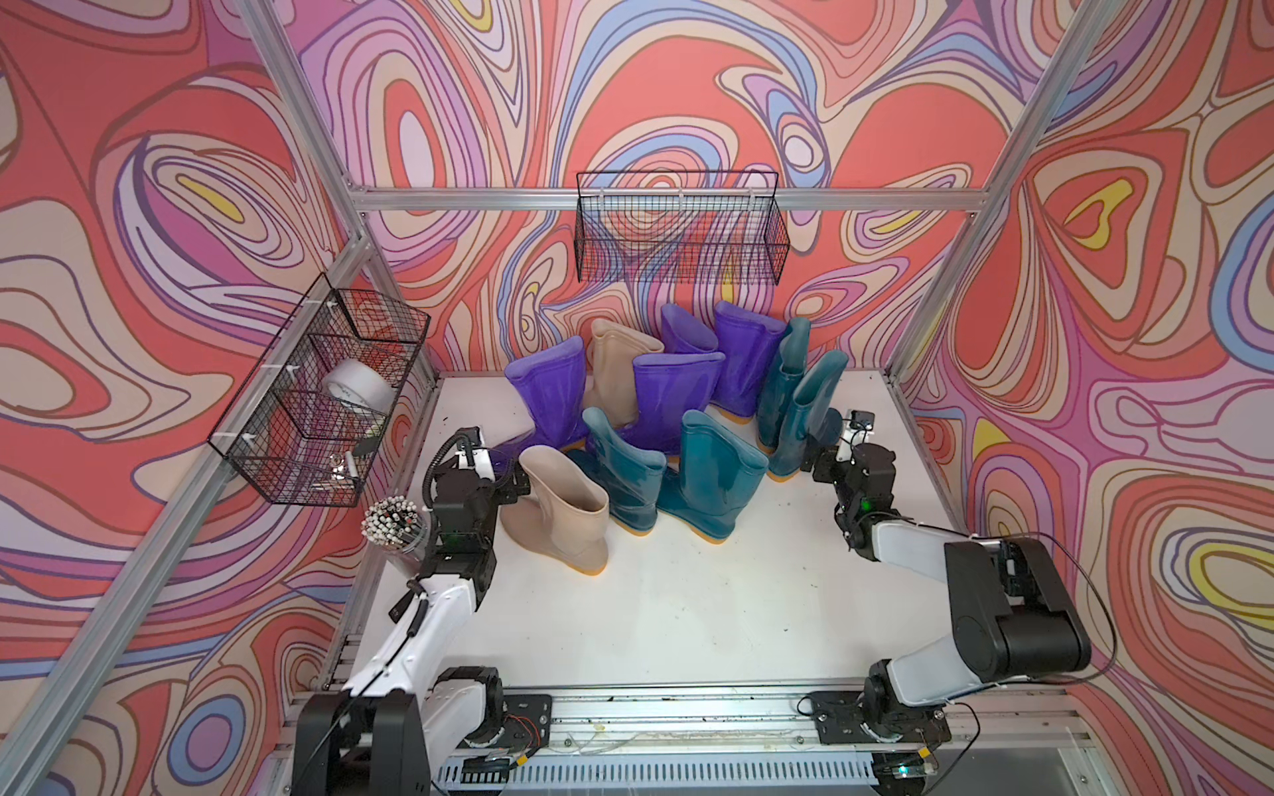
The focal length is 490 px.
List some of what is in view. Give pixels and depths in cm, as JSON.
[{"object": "aluminium front rail", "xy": [716, 724], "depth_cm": 76.4}, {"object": "back thin purple rain boot", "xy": [682, 331], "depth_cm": 98.2}]
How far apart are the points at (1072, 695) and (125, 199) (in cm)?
142.9
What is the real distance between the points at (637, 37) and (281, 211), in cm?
61.6
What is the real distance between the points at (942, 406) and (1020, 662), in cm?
75.1
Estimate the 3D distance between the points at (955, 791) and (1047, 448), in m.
0.540
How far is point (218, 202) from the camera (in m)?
0.643
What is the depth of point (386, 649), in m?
0.478
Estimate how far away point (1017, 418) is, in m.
0.862
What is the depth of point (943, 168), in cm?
89.4
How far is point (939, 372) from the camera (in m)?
1.093
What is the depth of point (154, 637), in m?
0.565
